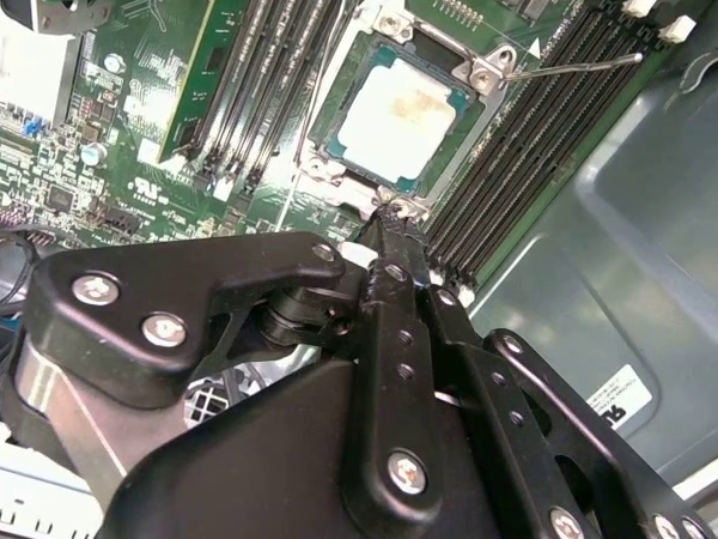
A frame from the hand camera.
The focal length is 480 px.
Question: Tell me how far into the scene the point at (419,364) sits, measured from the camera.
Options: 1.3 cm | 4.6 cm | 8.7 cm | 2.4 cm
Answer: 8.7 cm

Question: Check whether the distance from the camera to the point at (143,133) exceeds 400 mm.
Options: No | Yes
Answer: No

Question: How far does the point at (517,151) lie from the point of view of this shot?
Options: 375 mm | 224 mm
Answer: 224 mm

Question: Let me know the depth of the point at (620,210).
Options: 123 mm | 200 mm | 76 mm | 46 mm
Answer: 200 mm

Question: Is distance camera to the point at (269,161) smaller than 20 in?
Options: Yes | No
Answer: Yes

